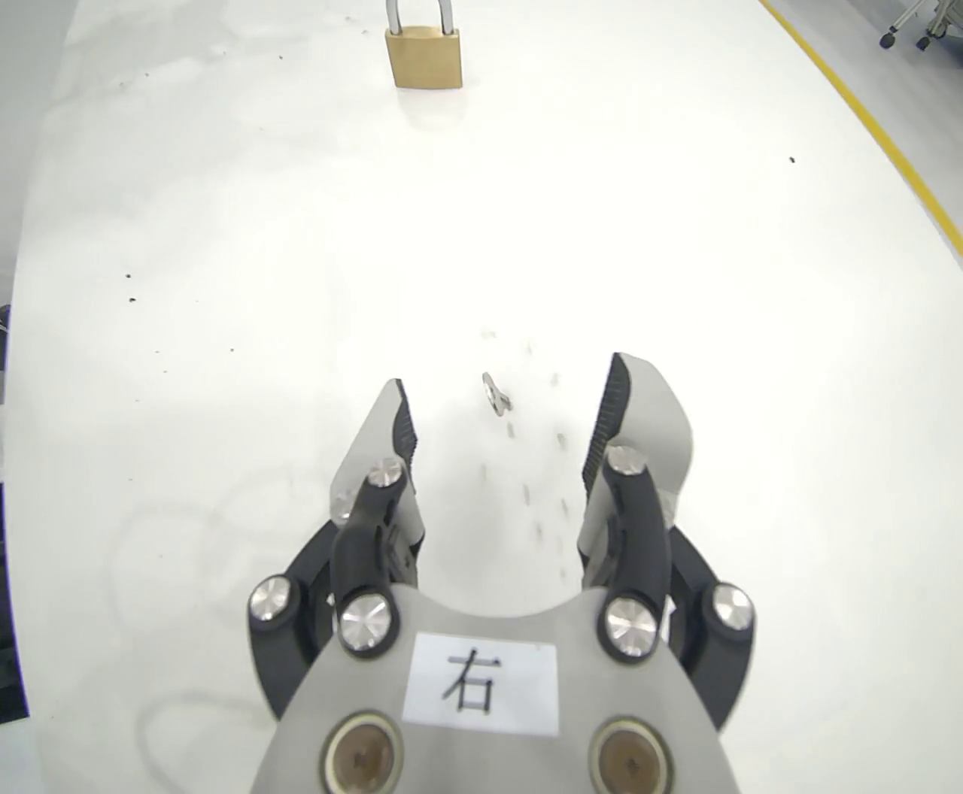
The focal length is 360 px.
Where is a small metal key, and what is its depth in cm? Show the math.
Position in the image: (497, 392)
Opposite edges: (484, 373), (505, 411)
Apparent size = sqrt((505 - 484)**2 + (411 - 373)**2) = 43 px
True size ~ 2.1 cm
Depth = focal length * true size / apparent size = 360 * 2.1 / 43 = 17.6 cm
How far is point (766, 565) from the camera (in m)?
0.160
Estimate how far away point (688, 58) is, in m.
0.246
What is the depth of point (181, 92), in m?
0.236
